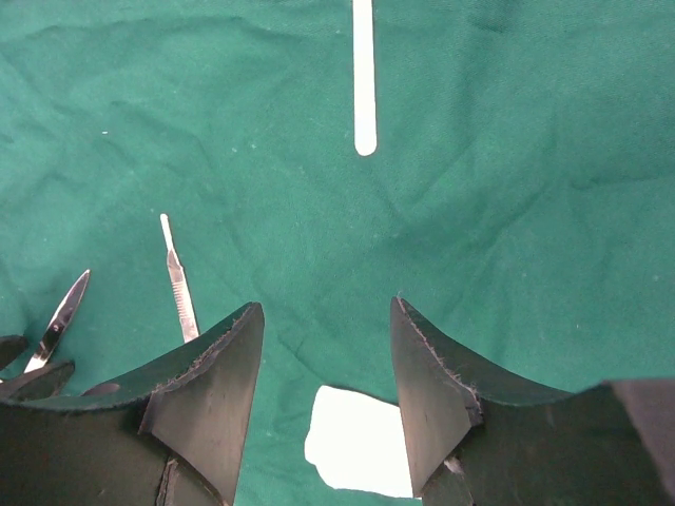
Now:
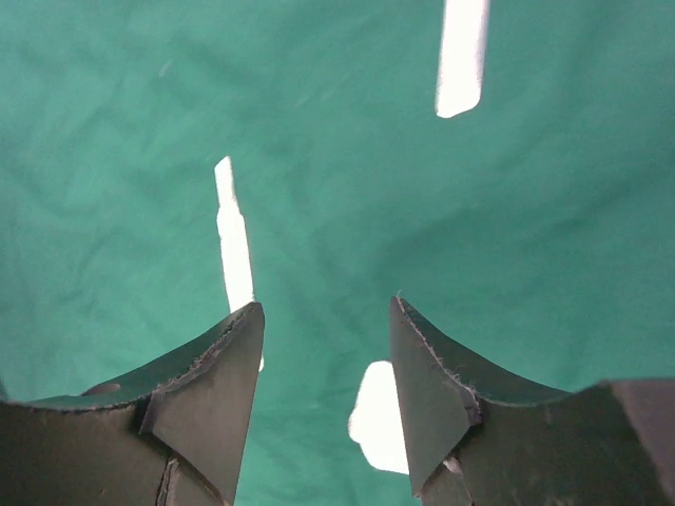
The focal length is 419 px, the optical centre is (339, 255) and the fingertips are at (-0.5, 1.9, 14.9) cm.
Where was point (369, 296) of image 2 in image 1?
[310, 324]
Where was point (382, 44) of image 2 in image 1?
[297, 98]
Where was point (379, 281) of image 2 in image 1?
[317, 310]
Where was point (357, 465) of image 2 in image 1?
[314, 487]
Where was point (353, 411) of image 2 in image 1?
[307, 435]
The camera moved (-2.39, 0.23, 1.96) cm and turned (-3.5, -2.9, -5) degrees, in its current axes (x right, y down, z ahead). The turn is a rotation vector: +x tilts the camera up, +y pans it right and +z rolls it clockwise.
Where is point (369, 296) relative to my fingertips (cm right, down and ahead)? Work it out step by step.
Same point in image 1: (310, 324)
Lens distortion: small
With the camera's turn undone = (310, 324) rotated by (3.5, 2.9, 5) degrees = (327, 296)
Shift in x = 327 - 369 = -42 px
Pixels from centre = 327 - 339 = -12 px
Depth = (focal length · move right - pixels from centre · move ahead) / shift = (419 · (-2.39) - (-12) · 1.96) / (-42) = (-1001.41 - (-23.52)) / (-42) = -977.89 / (-42) = 23.3 cm
Right of the camera = (x - centre x) · depth / focal length = (369 - 339) · 23.3 / 419 = 1.7 cm
Down from the camera = (y - centre y) · depth / focal length = (296 - 255) · 23.3 / 419 = 2.3 cm
From the fingertips = (right, down, depth) - fingertips = (1.7, 2.3, 23.3) - (-0.5, 1.9, 14.9) = (2.2, 0.4, 8.4) cm
Between the fingers? no
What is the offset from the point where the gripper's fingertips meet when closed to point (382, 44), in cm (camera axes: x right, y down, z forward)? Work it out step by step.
Same point in image 1: (297, 98)
Lens distortion: small
With the camera's turn undone = (297, 98) rotated by (3.5, 2.9, 5) degrees = (333, 66)
Shift in x = 333 - 382 = -49 px
Pixels from centre = 333 - 339 = -6 px
Depth = (focal length · move right - pixels from centre · move ahead) / shift = (419 · (-2.39) - (-6) · 1.96) / (-49) = (-1001.41 - (-11.76)) / (-49) = -989.65 / (-49) = 20.2 cm
Right of the camera = (x - centre x) · depth / focal length = (382 - 339) · 20.2 / 419 = 2.1 cm
Down from the camera = (y - centre y) · depth / focal length = (44 - 255) · 20.2 / 419 = -10.2 cm
From the fingertips = (right, down, depth) - fingertips = (2.1, -10.2, 20.2) - (-0.5, 1.9, 14.9) = (2.6, -12.1, 5.3) cm
Between the fingers? no
